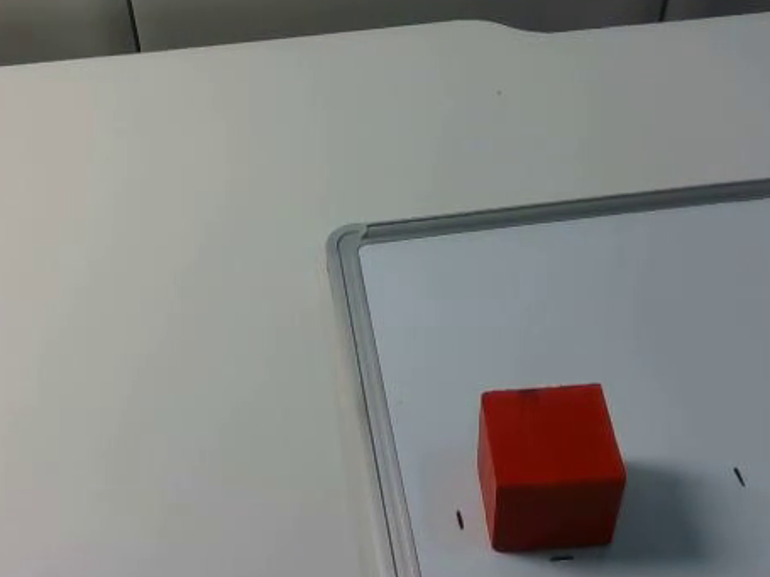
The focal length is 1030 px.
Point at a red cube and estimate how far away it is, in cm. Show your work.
Pixel: (552, 469)
Opposite edges: (546, 387), (557, 546)
Size in the image = √((557 - 546)² + (546 - 387)²) = 159 px
Real size ≈ 6.8 cm
Distance from the camera = focal length · real size / size in the image = 1030 · 6.8 / 159 = 44.1 cm
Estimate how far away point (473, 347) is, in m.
0.530
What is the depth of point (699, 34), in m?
0.715
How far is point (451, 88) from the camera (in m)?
0.696
